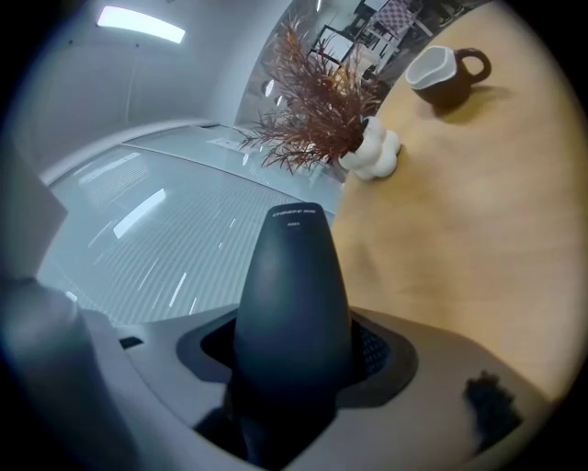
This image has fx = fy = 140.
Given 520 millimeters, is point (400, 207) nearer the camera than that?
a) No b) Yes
b
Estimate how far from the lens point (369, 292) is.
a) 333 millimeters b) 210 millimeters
b
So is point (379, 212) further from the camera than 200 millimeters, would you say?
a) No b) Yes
b
